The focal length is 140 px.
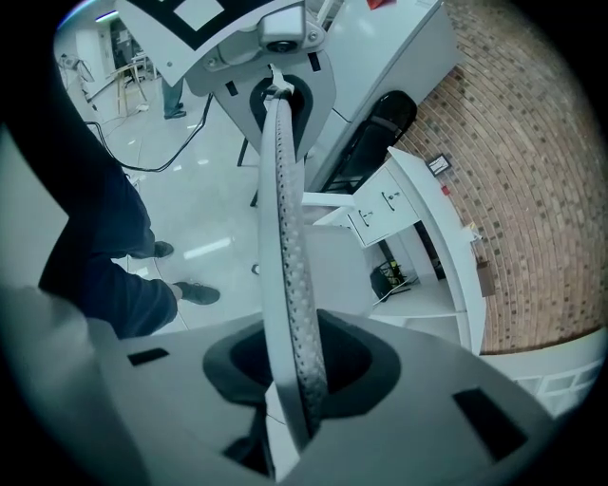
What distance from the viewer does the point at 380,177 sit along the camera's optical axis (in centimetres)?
63.9

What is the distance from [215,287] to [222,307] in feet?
0.40

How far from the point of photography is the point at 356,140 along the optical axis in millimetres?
702

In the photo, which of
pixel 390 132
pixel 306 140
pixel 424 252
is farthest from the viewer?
pixel 424 252

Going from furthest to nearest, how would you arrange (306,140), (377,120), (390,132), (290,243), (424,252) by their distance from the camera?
(424,252), (390,132), (377,120), (306,140), (290,243)

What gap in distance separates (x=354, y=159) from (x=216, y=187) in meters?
0.99

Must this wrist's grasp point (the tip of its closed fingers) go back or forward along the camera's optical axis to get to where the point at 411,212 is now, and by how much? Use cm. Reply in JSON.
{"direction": "forward", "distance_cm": 45.8}

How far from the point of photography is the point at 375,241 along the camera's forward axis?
0.79 meters

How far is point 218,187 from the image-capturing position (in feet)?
3.06

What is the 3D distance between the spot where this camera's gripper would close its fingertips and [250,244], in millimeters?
842

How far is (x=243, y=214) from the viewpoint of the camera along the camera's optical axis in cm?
93.5

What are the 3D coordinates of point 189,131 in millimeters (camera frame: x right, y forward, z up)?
(-1150, 1008, 1117)

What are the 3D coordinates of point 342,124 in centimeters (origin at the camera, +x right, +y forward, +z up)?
(21.2, 62.6, 62.1)

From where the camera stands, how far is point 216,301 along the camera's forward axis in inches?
26.89

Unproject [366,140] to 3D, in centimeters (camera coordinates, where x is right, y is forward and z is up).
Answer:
(37.7, 70.5, 60.1)

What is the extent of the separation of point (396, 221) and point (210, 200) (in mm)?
1155

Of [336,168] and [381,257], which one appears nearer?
[336,168]

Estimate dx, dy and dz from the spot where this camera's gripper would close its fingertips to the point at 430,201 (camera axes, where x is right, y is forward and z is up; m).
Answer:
(0.565, 0.383, 0.225)

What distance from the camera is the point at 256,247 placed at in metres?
0.89

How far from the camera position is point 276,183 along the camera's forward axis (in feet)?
0.28

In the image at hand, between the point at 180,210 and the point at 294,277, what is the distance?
1.10 meters

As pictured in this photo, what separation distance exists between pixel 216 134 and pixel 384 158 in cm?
156.6

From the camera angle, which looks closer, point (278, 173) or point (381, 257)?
point (278, 173)

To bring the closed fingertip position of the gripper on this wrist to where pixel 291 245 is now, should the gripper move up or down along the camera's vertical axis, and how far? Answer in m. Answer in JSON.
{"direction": "up", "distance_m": 0.051}

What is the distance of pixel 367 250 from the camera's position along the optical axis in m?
1.23

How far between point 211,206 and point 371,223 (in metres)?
1.03

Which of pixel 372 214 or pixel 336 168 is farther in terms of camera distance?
pixel 336 168
